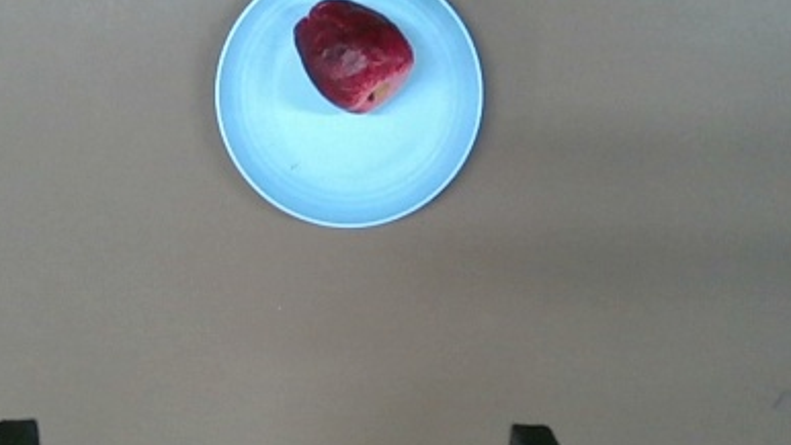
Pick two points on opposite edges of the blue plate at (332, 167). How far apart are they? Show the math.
True size ≈ 20.0 cm
Edge pixels: (216, 94), (482, 94)
Size in pixels = 482 - 216 = 266 px
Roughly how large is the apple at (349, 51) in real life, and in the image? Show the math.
True size ≈ 8.2 cm
Edge pixels: (310, 12), (392, 94)
Size in pixels = sqrt((392 - 310)^2 + (94 - 12)^2) = 116 px
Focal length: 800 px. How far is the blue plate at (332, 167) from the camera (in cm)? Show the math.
Distance from the camera = focal length * true size / size in pixels = 800 * 20.0 / 266 = 60.2 cm
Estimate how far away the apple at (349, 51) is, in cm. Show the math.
Distance from the camera = focal length * true size / size in pixels = 800 * 8.2 / 116 = 56.6 cm
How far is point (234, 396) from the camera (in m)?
0.668
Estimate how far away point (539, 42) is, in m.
0.600
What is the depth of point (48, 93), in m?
0.629
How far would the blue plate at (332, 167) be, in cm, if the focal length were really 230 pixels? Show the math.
Distance from the camera = focal length * true size / size in pixels = 230 * 20.0 / 266 = 17.3 cm
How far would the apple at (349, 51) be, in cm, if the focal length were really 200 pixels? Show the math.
Distance from the camera = focal length * true size / size in pixels = 200 * 8.2 / 116 = 14.1 cm
